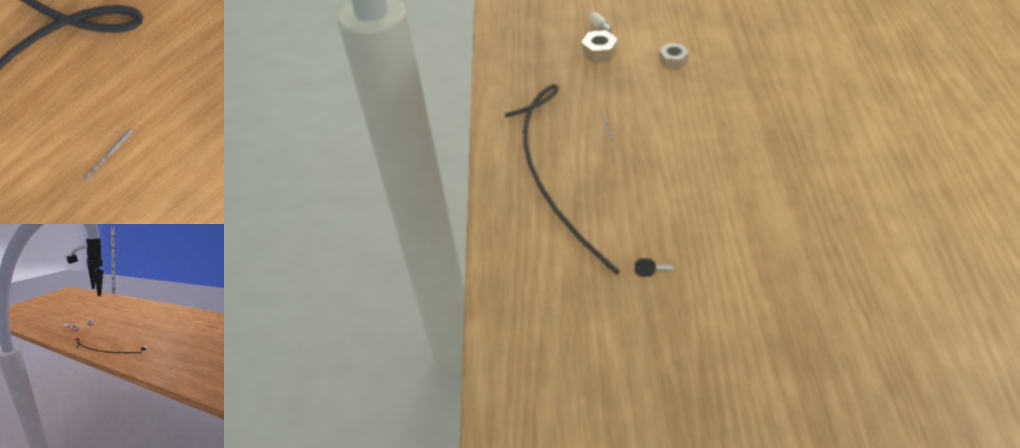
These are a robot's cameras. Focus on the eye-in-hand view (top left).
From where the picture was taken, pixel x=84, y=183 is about 344 mm away.
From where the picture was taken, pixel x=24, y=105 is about 337 mm away.
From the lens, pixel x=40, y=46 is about 331 mm away.
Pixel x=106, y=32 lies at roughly 329 mm from the camera.
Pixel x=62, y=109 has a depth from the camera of 337 mm.
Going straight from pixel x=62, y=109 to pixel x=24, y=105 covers 27 mm.
